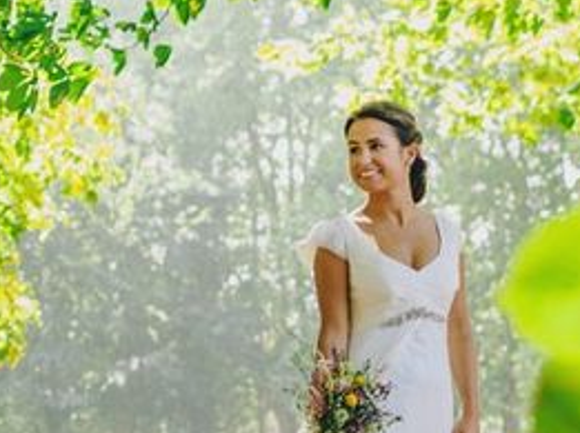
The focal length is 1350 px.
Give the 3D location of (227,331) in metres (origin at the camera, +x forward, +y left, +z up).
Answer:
(47.13, 2.17, -4.03)

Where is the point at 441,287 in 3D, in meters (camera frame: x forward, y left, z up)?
(4.81, -0.54, -0.25)

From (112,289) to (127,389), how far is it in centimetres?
369

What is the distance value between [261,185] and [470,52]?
38181mm

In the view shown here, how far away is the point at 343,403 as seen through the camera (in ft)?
14.9

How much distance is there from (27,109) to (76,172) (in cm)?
657

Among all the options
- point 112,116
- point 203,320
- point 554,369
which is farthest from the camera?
point 203,320

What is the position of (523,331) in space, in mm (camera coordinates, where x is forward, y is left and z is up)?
(243, -42, -21)

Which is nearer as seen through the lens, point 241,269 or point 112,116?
point 112,116

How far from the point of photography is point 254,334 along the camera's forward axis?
4750 cm

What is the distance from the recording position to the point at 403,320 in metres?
4.78

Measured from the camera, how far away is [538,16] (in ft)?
27.3

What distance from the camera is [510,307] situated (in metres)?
0.24

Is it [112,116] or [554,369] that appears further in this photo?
[112,116]

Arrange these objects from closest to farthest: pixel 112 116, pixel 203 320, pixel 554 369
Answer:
pixel 554 369 → pixel 112 116 → pixel 203 320

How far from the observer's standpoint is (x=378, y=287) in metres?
4.76

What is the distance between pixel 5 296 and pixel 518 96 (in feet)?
16.3

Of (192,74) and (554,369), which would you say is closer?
(554,369)

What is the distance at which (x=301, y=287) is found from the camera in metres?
48.5

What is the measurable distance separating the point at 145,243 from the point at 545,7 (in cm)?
3860

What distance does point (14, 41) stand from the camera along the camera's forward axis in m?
4.86

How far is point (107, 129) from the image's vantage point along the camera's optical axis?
9.71 metres

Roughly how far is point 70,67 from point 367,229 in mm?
1222
